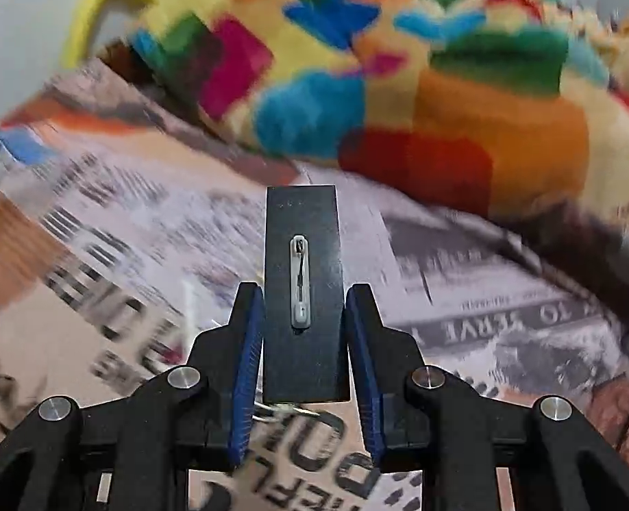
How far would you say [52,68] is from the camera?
1.025m

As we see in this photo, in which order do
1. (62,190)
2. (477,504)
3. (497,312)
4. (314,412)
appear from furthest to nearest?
(62,190) → (497,312) → (314,412) → (477,504)

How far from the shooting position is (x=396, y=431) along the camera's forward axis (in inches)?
2.87

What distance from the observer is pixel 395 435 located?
0.072 meters

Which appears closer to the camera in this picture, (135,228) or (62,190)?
(135,228)

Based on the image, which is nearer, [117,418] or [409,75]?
[117,418]

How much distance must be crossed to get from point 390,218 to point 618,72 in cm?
45.8

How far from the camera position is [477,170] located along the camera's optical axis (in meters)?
0.382

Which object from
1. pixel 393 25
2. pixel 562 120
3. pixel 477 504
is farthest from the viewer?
pixel 393 25

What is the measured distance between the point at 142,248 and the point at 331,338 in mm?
281

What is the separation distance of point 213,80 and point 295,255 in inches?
21.51

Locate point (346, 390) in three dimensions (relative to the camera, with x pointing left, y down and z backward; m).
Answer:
(-0.009, 0.039, -0.118)

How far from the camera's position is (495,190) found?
37.6 centimetres

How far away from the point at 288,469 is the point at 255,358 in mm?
178

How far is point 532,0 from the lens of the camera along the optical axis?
604 millimetres

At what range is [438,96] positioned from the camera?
1.287 ft

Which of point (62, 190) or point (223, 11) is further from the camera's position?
point (223, 11)

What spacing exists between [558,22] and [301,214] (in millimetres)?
806

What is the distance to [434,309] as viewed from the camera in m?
0.305

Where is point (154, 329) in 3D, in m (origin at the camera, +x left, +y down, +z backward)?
(0.120, 0.058, -0.302)

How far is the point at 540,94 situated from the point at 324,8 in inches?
16.51

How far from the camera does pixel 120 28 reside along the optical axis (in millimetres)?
1164

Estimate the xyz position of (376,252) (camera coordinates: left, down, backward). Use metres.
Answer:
(-0.050, -0.002, -0.341)
